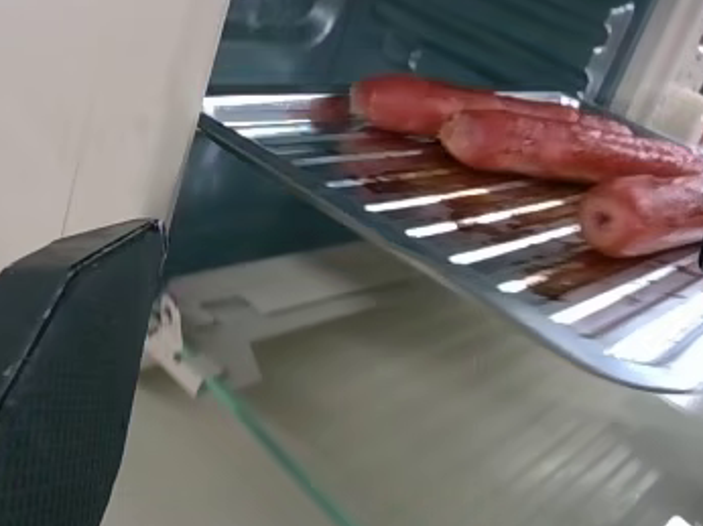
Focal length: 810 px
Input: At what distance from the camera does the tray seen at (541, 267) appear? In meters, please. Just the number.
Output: 0.20
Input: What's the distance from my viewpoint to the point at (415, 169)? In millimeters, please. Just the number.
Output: 241
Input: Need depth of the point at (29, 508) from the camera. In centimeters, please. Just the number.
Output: 7
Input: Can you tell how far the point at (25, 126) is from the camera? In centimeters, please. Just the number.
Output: 22
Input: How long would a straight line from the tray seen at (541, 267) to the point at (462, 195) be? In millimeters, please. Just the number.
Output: 41
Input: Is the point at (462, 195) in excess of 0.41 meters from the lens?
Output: no
